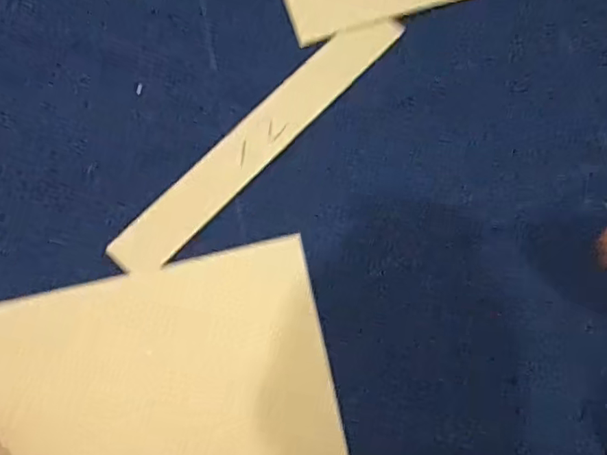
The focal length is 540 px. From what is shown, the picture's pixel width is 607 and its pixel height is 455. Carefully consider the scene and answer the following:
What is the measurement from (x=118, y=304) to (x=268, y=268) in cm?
14.5

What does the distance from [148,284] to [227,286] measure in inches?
2.92

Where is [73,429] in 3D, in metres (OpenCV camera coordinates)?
(-0.203, 0.179, 0.512)

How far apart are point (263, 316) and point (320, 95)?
0.23 metres

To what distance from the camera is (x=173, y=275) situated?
53.6cm

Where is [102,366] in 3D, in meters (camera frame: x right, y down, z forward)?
(-0.184, 0.128, 0.528)

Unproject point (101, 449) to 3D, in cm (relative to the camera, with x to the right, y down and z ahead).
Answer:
(-17.7, 19.6, 50.7)

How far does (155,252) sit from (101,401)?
0.465 ft

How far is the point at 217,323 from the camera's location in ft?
1.73

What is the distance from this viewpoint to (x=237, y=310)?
52.5 centimetres

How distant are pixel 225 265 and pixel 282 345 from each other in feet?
0.31

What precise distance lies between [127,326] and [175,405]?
0.284ft

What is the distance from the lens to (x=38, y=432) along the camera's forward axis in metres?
0.51

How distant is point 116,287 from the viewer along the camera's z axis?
1.764ft

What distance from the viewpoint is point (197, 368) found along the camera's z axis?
52.2 centimetres

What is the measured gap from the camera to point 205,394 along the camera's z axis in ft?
1.69

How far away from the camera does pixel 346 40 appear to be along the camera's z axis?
1.858 feet

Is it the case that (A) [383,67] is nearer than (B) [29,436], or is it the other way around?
(B) [29,436]

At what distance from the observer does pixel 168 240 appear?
53.5cm

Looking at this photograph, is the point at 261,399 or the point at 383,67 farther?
the point at 383,67
